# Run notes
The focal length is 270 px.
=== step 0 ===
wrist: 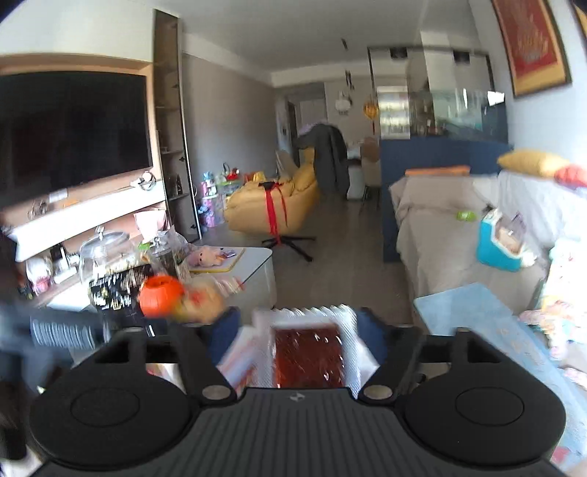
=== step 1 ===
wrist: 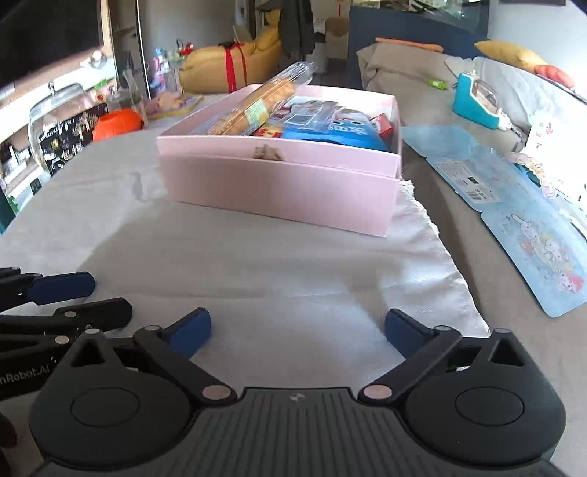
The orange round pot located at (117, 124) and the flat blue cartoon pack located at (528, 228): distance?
around 89 cm
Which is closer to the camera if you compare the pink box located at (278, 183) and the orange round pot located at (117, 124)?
the pink box
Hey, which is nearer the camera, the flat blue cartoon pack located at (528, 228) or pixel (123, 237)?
pixel (123, 237)
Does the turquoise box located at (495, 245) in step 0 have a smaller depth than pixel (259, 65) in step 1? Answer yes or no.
yes
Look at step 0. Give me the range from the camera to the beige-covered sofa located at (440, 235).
around 109 cm
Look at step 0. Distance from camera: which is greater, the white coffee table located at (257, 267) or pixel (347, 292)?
pixel (347, 292)
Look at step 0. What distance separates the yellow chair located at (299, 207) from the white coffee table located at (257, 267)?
around 92 cm
